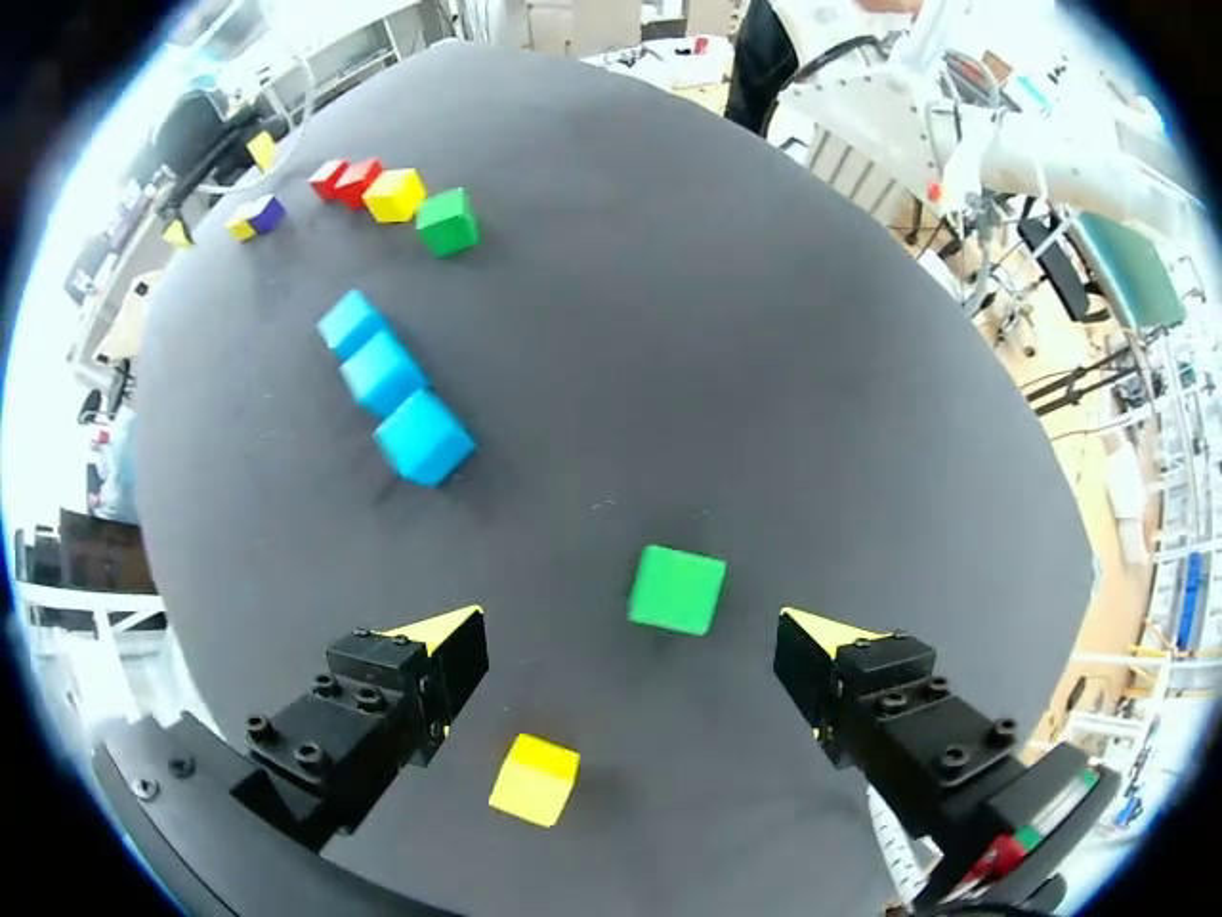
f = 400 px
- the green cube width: 34mm.
